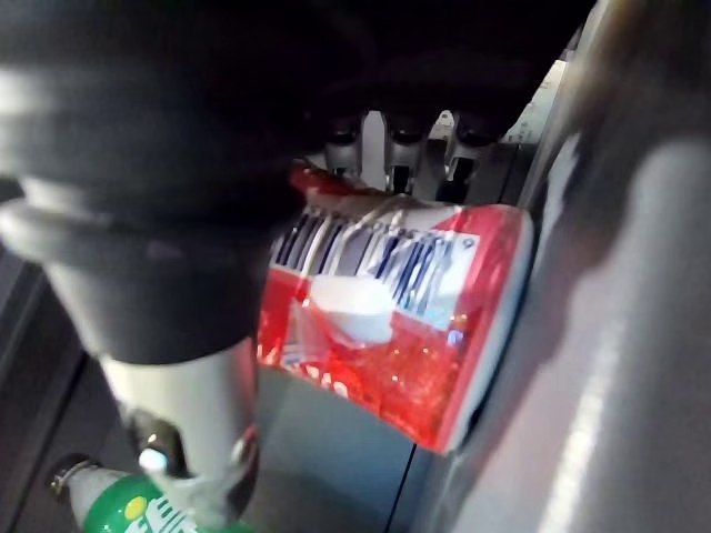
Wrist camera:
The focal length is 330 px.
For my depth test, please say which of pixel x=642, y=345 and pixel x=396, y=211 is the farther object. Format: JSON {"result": "pixel x=396, y=211"}
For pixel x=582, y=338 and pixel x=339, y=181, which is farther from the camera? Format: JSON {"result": "pixel x=339, y=181"}
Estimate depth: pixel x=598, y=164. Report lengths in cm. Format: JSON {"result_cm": 8.7}
